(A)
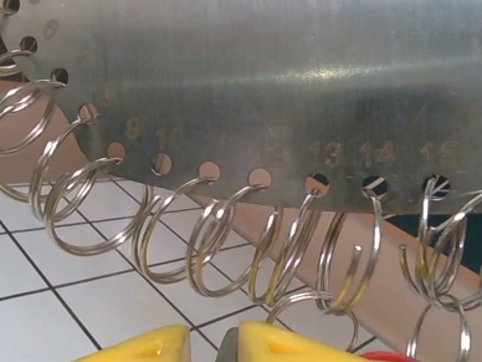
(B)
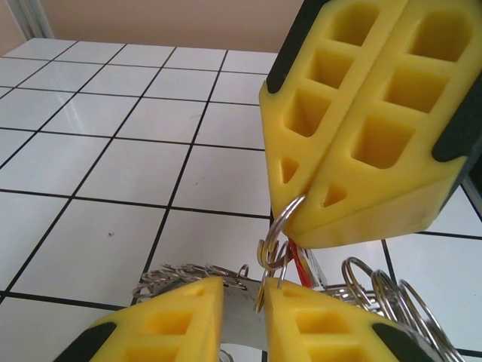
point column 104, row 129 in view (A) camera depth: 9 cm
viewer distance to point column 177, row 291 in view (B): 8 cm
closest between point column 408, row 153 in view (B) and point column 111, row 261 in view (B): Point column 408, row 153 in view (B)
